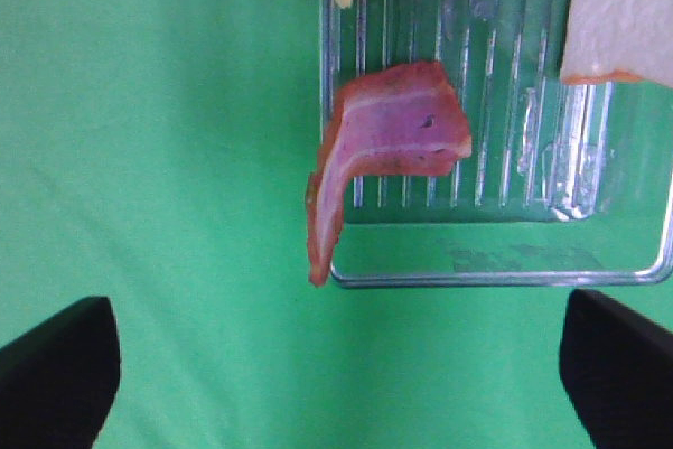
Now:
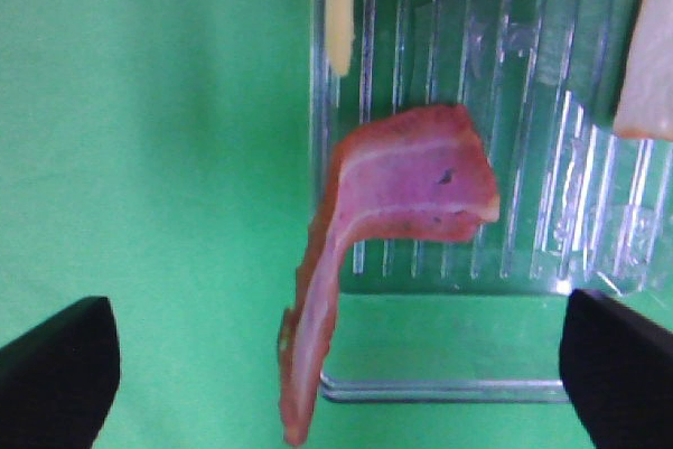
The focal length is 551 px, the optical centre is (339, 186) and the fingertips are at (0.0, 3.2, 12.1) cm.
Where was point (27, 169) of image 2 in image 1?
[85, 123]
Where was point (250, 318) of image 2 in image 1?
[269, 247]
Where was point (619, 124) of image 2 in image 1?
[564, 73]
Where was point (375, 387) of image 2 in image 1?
[376, 279]
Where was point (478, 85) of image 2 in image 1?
[451, 46]
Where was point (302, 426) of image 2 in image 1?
[323, 269]
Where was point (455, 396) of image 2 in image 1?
[439, 283]
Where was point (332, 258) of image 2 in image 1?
[338, 175]
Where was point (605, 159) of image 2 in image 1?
[555, 105]
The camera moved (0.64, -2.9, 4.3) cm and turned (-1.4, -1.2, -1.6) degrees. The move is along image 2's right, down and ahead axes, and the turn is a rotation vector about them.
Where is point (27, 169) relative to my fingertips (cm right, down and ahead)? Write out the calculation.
In image 1: (85, 123)
Lens distortion: small
Without the rotation = (85, 123) rotated by (1.4, 1.2, 1.6) degrees = (100, 103)
Disparity in x = 100 - 27 = 73 px
Pixels from centre = 100 - 339 = -239 px
Depth = (focal length * move right - pixels from centre * move ahead) / disparity = (551 * 0.64 - (-239) * 4.3) / 73 = (352.64 - (-1027.7)) / 73 = 1380.34 / 73 = 18.9 cm
Right of the camera = (x - centre x) * depth / focal length = (27 - 339) * 18.9 / 551 = -10.7 cm
Down from the camera = (y - centre y) * depth / focal length = (169 - 186) * 18.9 / 551 = -0.6 cm
Offset = (right, down, depth) - fingertips = (-10.7, -0.6, 18.9) - (0.0, 3.2, 12.1) = (-10.7, -3.8, 6.8) cm
Between the fingers? no
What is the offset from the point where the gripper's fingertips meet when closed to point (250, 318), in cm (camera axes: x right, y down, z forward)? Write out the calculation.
In image 1: (269, 247)
Lens distortion: small
Without the rotation = (269, 247) rotated by (1.4, 1.2, 1.6) degrees = (279, 231)
Disparity in y = 231 - 318 = -87 px
Pixels from centre = 231 - 186 = 45 px
Depth = (focal length * move down - pixels from centre * move ahead) / disparity = (551 * (-2.9) - 45 * 4.3) / (-87) = (-1597.9 - 193.5) / (-87) = -1791.4 / (-87) = 20.6 cm
Right of the camera = (x - centre x) * depth / focal length = (250 - 339) * 20.6 / 551 = -3.3 cm
Down from the camera = (y - centre y) * depth / focal length = (318 - 186) * 20.6 / 551 = 4.9 cm
Offset = (right, down, depth) - fingertips = (-3.3, 4.9, 20.6) - (0.0, 3.2, 12.1) = (-3.3, 1.7, 8.5) cm
Between the fingers? no
